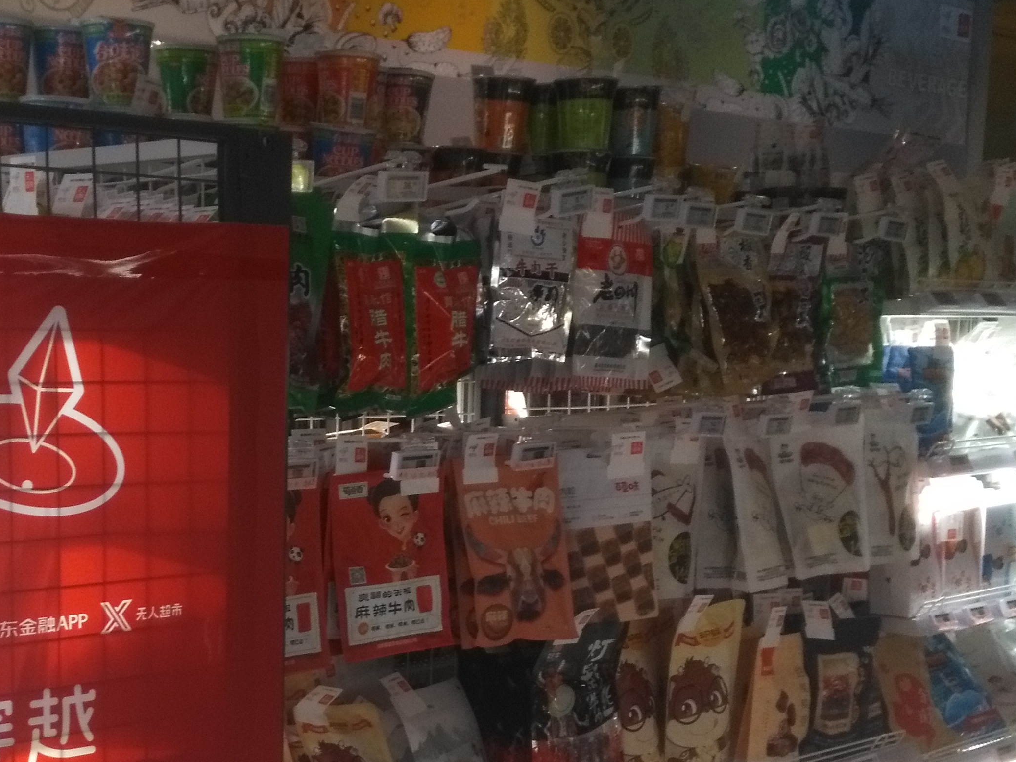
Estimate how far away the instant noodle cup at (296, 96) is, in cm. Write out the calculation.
Edge pixels: (298, 55), (298, 131)
Physical span ≈ 11.8 cm
Span in the image = 131 − 55 = 76 px
Focal length ≈ 1650 px
Depth = focal length × physical span / span in the image = 1650 × 11.8 / 76 = 256.2 cm
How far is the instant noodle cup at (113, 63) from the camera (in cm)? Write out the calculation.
Edge pixels: (117, 18), (117, 107)
Physical span ≈ 11.9 cm
Span in the image = 107 − 18 = 89 px
Depth = focal length × physical span / span in the image = 1650 × 11.9 / 89 = 220.6 cm
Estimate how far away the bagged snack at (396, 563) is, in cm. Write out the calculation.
Edge pixels: (379, 442), (393, 656)
Physical span ≈ 26.8 cm
Span in the image = √((393 − 379)² + (656 − 442)²) = 214 px
Depth = focal length × physical span / span in the image = 1650 × 26.8 / 214 = 206.6 cm
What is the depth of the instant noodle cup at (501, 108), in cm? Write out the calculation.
Edge pixels: (500, 75), (500, 156)
Physical span ≈ 13.3 cm
Span in the image = 156 − 75 = 81 px
Depth = focal length × physical span / span in the image = 1650 × 13.3 / 81 = 270.9 cm
